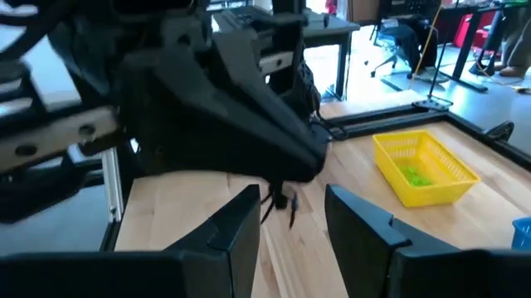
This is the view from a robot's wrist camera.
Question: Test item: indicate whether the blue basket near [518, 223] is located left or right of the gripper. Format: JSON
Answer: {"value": "right"}

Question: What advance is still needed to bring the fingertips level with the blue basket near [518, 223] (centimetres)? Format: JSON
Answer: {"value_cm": 18.7}

